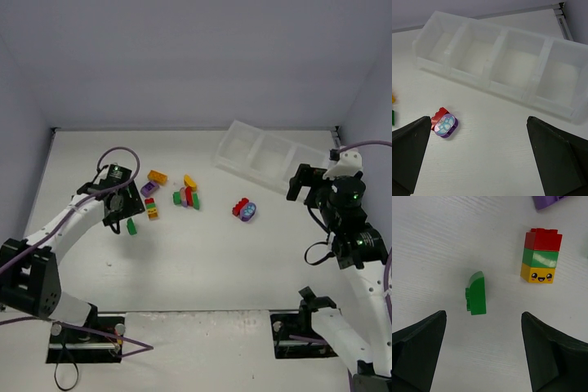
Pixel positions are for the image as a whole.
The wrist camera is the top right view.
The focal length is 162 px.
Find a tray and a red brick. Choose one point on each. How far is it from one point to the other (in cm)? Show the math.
Tray: pixel (510, 89), depth: about 40.9 cm
Red brick: pixel (439, 114), depth: about 41.8 cm
Offset in the image plane: about 19.3 cm
Depth offset = 41.8 - 40.9 = 0.9 cm
Distance = sqrt(offset in the image plane^2 + depth offset^2) = sqrt(19.3^2 + 0.9^2) = 19.3 cm
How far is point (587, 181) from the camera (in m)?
0.065
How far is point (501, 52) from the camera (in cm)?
43.9
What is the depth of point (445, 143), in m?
0.418
